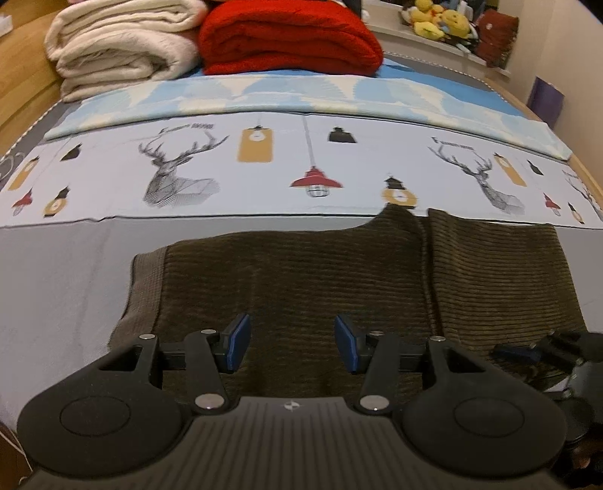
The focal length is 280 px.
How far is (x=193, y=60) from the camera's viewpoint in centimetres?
67.5

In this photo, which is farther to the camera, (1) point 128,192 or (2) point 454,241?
(1) point 128,192

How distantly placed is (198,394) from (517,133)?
1123 millimetres

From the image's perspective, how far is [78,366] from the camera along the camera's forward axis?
227 mm

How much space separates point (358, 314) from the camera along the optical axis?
10.95 inches

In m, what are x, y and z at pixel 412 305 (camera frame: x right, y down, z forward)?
(0.131, 0.059, 0.290)

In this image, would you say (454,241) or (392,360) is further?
(454,241)

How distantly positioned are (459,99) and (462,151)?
45.5 centimetres

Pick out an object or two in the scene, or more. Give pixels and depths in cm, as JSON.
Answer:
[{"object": "bed sheet", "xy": [263, 176], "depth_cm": 42.9}, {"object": "blue patterned blanket", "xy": [339, 94], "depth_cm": 65.5}, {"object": "dark olive corduroy pants", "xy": [339, 279], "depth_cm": 29.8}, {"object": "folded cream blanket", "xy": [120, 49], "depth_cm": 55.6}]

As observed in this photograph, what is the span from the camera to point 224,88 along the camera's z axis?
651 mm

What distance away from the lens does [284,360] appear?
242 mm

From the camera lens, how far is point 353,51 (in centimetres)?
67.2

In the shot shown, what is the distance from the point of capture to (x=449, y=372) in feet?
0.22

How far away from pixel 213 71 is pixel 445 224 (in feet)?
2.56

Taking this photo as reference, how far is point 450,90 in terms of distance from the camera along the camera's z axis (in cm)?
82.5

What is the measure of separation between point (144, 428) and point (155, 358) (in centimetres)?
3.6

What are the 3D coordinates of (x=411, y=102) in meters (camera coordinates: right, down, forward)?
(0.340, -0.433, 0.678)

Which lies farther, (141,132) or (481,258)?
(141,132)
